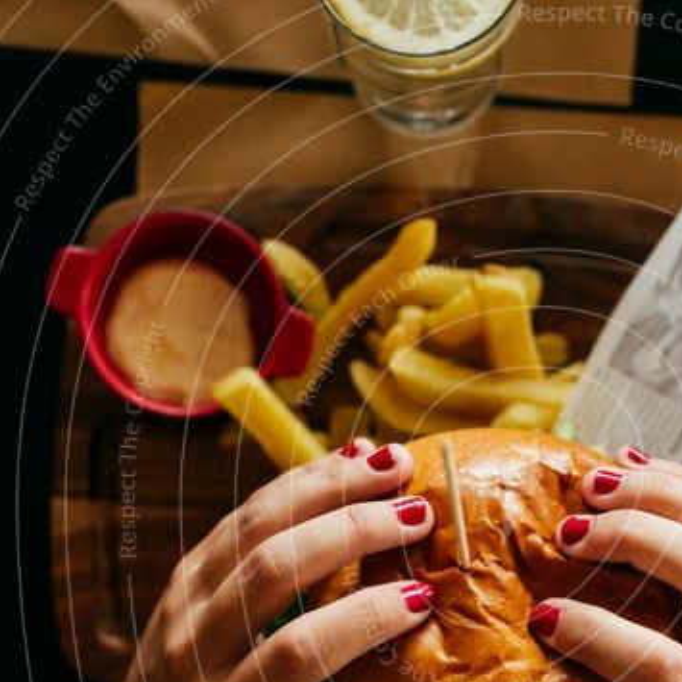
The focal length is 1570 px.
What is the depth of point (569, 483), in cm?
47.5
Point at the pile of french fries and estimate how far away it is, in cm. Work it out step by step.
Position in the image: (410, 352)
Edge pixels: (218, 383), (560, 333)
Apparent size = √((560 - 218)² + (383 - 333)²) = 346 px
True size ≈ 11.7 cm
Depth = focal length × true size / apparent size = 1570 × 11.7 / 346 = 53.1 cm
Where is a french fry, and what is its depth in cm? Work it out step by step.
Position in the image: (469, 387)
Edge pixels: (389, 371), (565, 398)
Apparent size = √((565 - 389)² + (398 - 371)²) = 178 px
True size ≈ 6.0 cm
Depth = focal length × true size / apparent size = 1570 × 6.0 / 178 = 52.9 cm
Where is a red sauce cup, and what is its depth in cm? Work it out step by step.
Position in the image: (189, 244)
Edge pixels: (47, 275), (312, 319)
Apparent size = √((312 - 47)² + (319 - 275)²) = 269 px
True size ≈ 9.2 cm
Depth = focal length × true size / apparent size = 1570 × 9.2 / 269 = 53.7 cm
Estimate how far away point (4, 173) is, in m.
0.565
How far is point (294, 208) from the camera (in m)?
0.564
